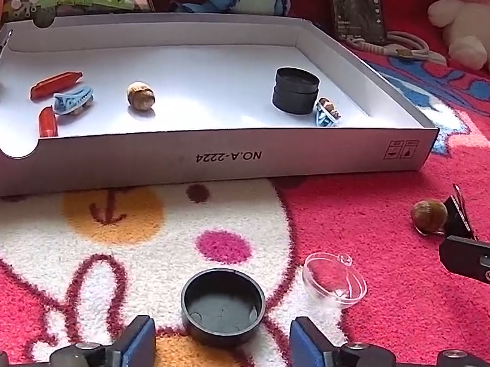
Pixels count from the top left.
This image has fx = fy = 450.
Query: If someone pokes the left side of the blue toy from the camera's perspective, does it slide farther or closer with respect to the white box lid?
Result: closer
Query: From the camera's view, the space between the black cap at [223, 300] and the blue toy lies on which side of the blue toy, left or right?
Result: right
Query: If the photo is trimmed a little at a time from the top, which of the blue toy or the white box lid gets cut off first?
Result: the blue toy
